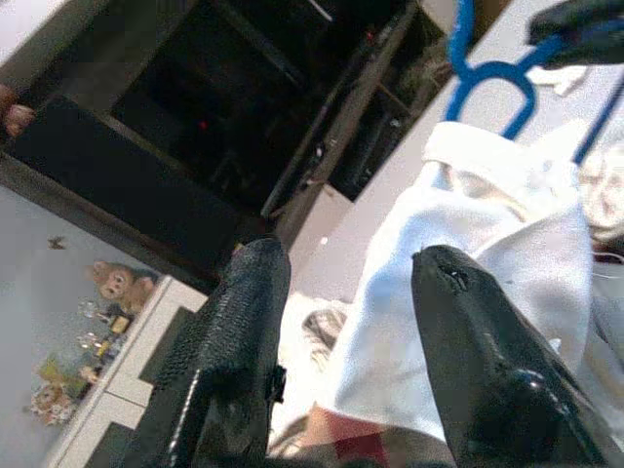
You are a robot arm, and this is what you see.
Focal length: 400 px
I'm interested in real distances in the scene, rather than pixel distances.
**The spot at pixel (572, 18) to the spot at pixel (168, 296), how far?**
127.0 cm

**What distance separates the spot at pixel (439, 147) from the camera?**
17.9 cm

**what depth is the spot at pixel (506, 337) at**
6.3 cm

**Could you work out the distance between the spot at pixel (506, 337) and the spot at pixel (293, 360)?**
40.6 cm

